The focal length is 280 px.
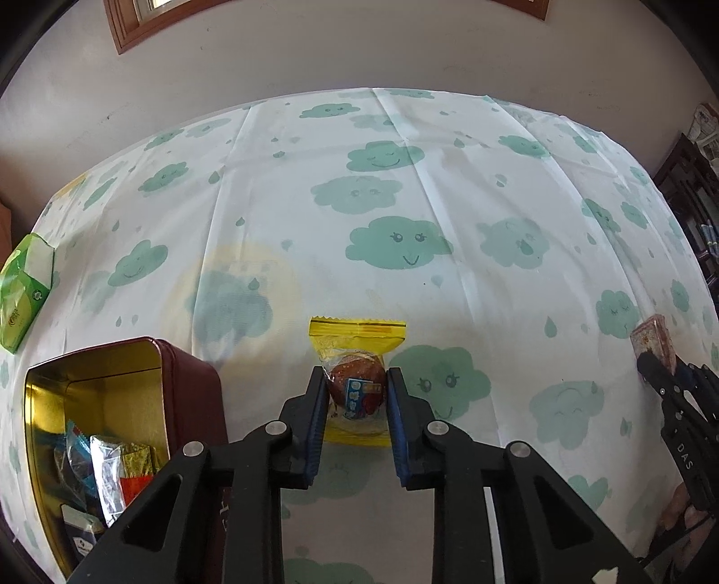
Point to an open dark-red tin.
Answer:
(113, 360)

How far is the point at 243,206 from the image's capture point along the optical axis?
0.194 m

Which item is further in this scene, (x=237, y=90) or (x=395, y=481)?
(x=237, y=90)

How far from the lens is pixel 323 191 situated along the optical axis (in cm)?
19.7

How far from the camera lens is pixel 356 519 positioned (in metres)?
0.108

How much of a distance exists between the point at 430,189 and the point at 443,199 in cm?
1.4

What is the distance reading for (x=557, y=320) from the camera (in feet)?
0.493

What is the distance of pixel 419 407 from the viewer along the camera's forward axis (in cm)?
8.4

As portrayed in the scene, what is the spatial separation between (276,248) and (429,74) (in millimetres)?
1008

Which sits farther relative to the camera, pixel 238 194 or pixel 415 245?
pixel 238 194

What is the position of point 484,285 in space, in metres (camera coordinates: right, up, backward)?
(0.080, 0.013, -0.161)

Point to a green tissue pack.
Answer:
[25,288]

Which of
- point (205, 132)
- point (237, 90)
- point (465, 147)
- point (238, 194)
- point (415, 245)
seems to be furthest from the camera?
point (237, 90)

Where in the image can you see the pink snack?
(652, 337)

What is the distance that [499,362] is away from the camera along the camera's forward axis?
141 millimetres

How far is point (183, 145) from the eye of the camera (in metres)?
0.253

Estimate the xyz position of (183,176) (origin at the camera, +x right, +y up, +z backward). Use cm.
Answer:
(-17.9, 13.3, -22.1)

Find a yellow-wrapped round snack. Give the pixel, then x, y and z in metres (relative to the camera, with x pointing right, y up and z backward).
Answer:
(357, 355), at (0.000, -0.020, -0.109)

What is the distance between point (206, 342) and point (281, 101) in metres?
0.322

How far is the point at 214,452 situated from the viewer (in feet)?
0.208

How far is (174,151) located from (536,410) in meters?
0.434
